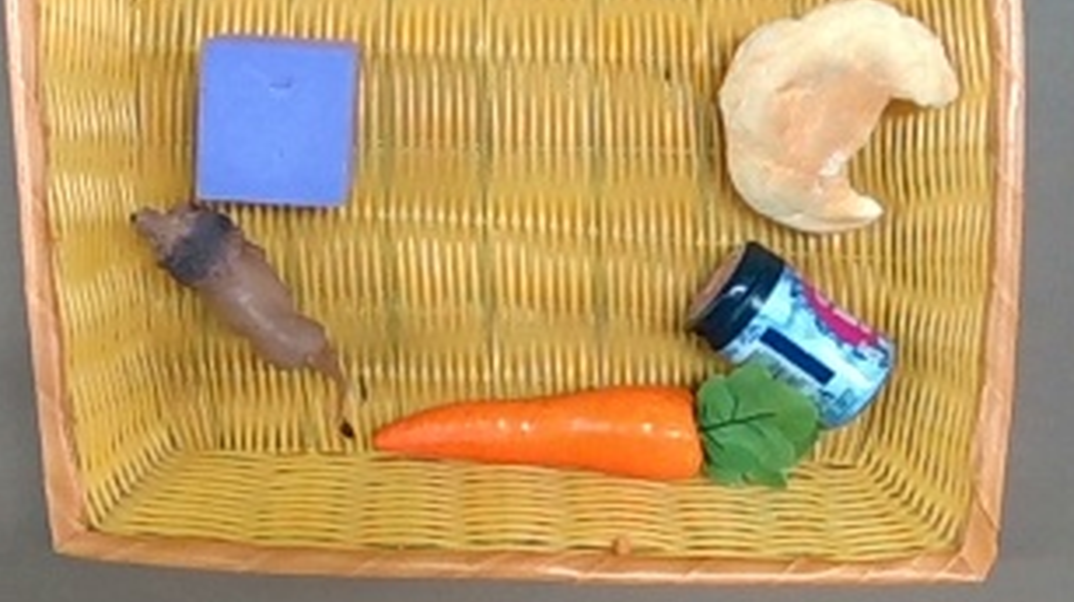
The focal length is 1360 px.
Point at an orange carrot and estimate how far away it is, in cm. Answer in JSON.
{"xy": [624, 432], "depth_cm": 58.0}
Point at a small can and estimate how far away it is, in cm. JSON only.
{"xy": [757, 309], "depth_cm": 55.6}
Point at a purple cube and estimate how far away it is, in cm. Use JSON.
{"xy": [274, 134], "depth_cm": 53.5}
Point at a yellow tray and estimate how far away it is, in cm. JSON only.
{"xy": [547, 12], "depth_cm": 58.0}
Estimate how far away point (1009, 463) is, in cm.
60.5
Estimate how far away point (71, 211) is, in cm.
54.8
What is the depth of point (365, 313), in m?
0.601
